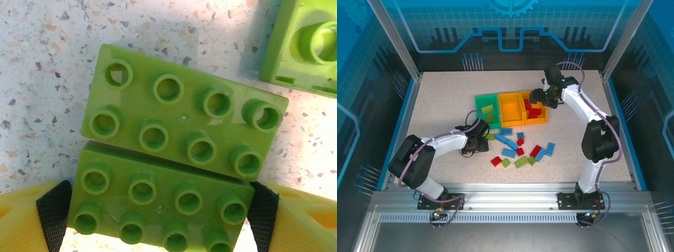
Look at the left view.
What left-right and up-down translation of the end effector aligns it with the overturned square green brick at pixel <315, 36>, leaving depth alone (centimetres)? Count right and up as positive.
4.7, 6.0
How far away from the viewer does the lime green brick at pixel <164, 200> sit (centimetres)?
8.0
Work out how far left or right the lime green brick at pixel <164, 200> is from the claw. Report lengths in centimetres. Use signs: + is right.
0.2
